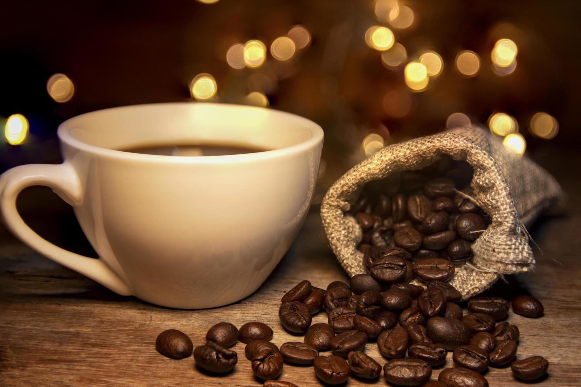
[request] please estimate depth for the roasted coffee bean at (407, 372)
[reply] 25.3 centimetres
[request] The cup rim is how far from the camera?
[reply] 25.6 centimetres
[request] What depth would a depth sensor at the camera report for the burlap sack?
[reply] 29.1 centimetres
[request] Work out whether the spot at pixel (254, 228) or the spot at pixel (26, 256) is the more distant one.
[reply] the spot at pixel (26, 256)
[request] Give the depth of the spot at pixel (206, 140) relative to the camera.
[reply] 32.7 centimetres
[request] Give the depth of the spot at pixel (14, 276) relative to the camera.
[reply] 31.1 centimetres
